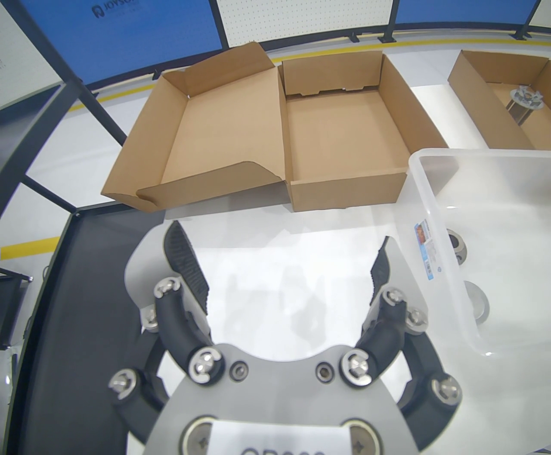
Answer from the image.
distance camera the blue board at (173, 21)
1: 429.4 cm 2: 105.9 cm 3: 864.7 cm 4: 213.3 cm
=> 2
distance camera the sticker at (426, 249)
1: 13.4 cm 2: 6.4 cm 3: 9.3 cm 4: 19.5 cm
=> 4
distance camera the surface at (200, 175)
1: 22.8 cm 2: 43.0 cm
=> 1
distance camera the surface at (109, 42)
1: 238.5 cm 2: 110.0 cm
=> 2
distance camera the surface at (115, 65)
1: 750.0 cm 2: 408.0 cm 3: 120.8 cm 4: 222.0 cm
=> 3
